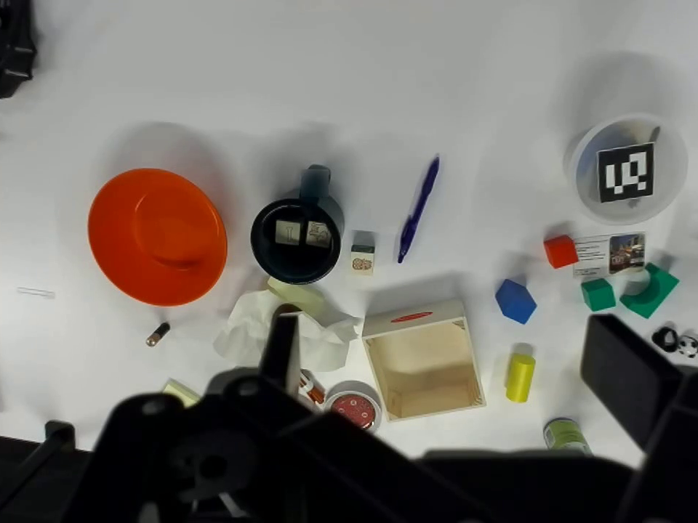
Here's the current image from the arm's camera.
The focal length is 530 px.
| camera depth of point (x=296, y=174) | 67.6cm |
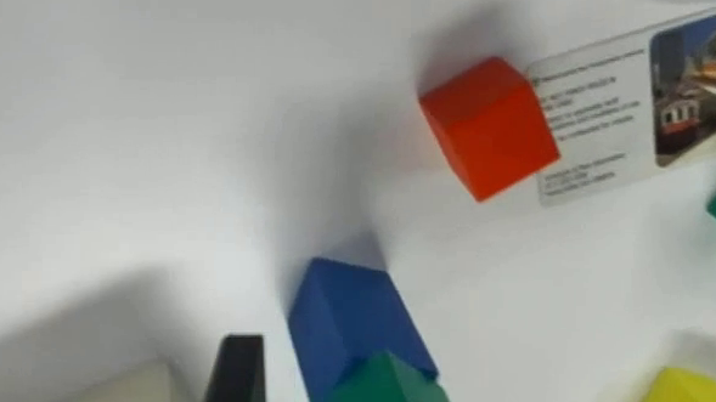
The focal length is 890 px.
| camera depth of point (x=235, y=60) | 26.9cm |
